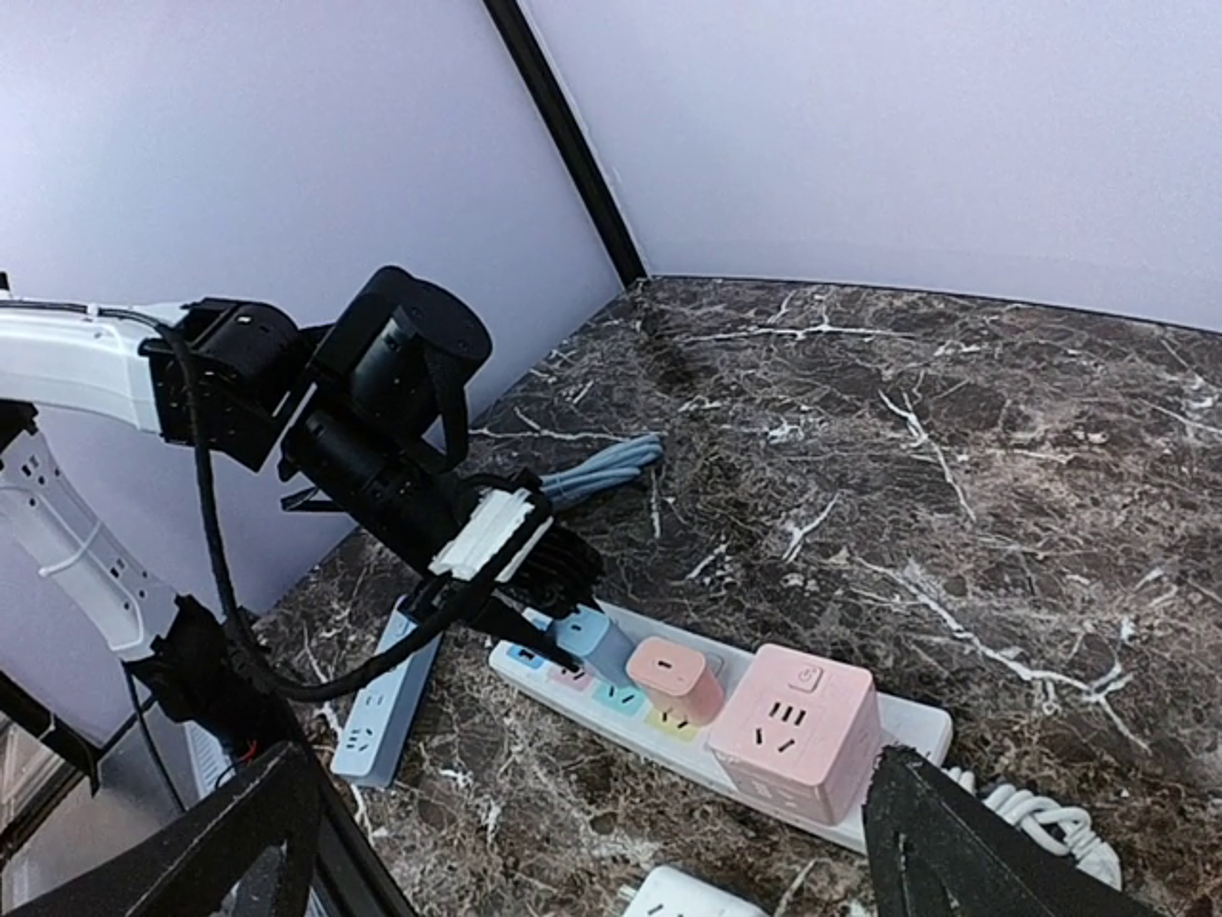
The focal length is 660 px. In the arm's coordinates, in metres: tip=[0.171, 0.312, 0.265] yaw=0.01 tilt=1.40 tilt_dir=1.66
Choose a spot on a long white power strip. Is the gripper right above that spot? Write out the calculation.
Long white power strip: at (621, 715)
Going straight down, the gripper lands: below the image
Offset right in the image ≈ -0.081 m
Offset up in the image ≈ 0.161 m
Image right, in the arm's axes = (cos(yaw), sin(yaw)) = (cos(0.01), sin(0.01)) = (1.000, 0.010)
Image up, in the arm's axes = (-sin(yaw), cos(yaw)) = (-0.010, 1.000)
Move = offset right · image right + offset up · image up = -0.081 · (1.000, 0.010) + 0.161 · (-0.010, 1.000) = (-0.083, 0.160) m
Goal = tip + move = (0.171, 0.312) + (-0.083, 0.160) = (0.088, 0.472) m
Distance to move = √((-0.083)² + 0.160²) = 0.180 m
Lined up (within 0.02 m)? 0.180 ≥ 0.02, so no
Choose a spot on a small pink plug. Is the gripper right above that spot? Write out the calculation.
Small pink plug: at (673, 673)
Going straight down, the gripper lands: below the image
Offset right in the image ≈ -0.036 m
Offset up in the image ≈ 0.151 m
Image right, in the arm's axes = (cos(yaw), sin(yaw)) = (cos(0.01), sin(0.01)) = (1.000, 0.010)
Image up, in the arm's axes = (-sin(yaw), cos(yaw)) = (-0.010, 1.000)
Move = offset right · image right + offset up · image up = -0.036 · (1.000, 0.010) + 0.151 · (-0.010, 1.000) = (-0.038, 0.151) m
Goal = tip + move = (0.171, 0.312) + (-0.038, 0.151) = (0.133, 0.463) m
Distance to move = √((-0.038)² + 0.151²) = 0.156 m
Lined up (within 0.02 m)? 0.156 ≥ 0.02, so no
